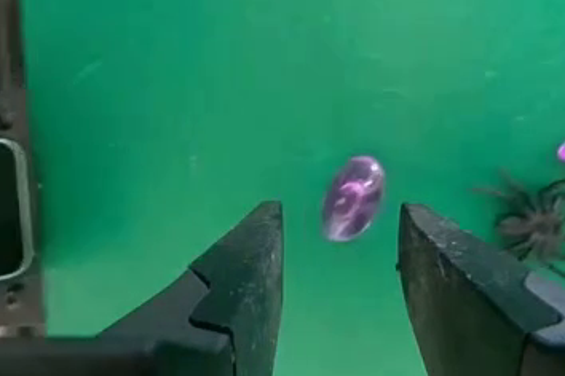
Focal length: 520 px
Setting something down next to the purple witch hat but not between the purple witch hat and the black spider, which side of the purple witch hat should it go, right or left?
Left.
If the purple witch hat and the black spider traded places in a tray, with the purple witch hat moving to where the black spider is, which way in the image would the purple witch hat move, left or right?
Right.
